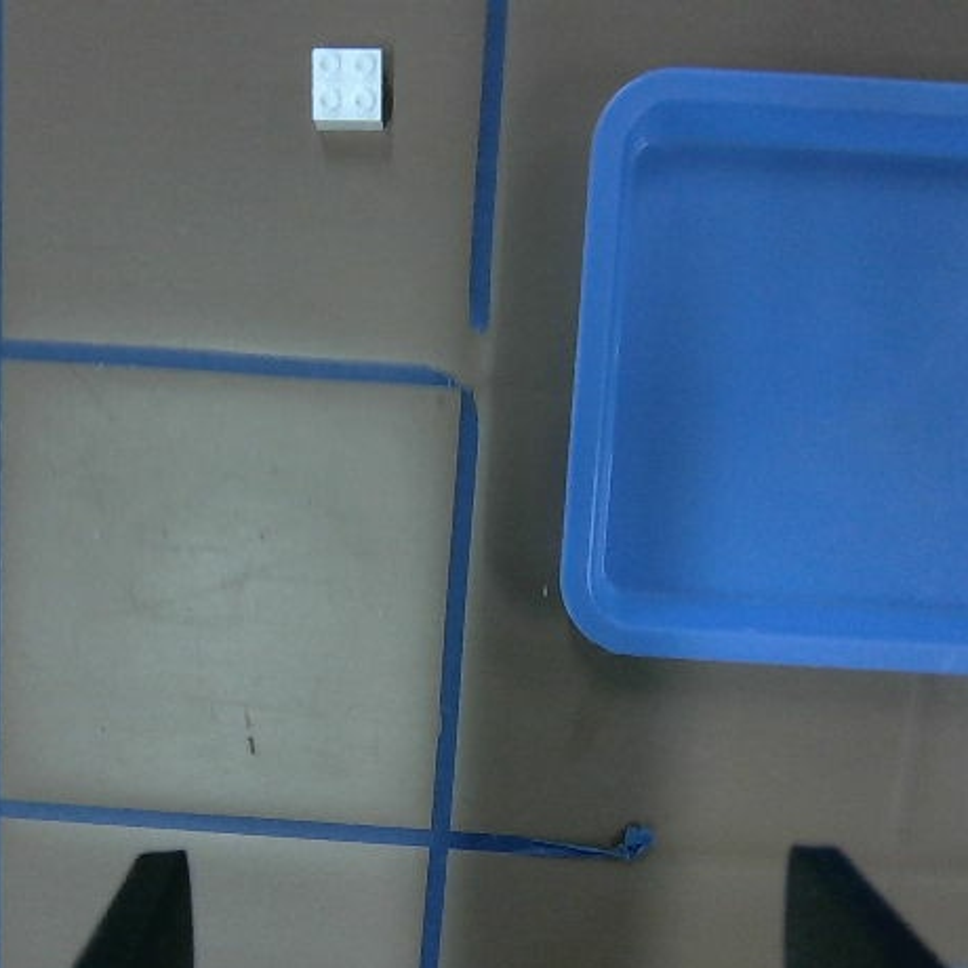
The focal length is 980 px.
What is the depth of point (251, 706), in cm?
51.8
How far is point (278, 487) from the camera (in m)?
0.501
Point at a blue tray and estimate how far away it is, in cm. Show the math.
Pixel: (830, 405)
Edge pixels: (821, 663), (854, 81)
Size in pixels = sqrt((854 - 821)^2 + (663 - 81)^2) = 583 px
Physical size ≈ 26.8 cm
Distance = focal length * physical size / size in pixels = 980 * 26.8 / 583 = 45.0 cm
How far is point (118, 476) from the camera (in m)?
0.502
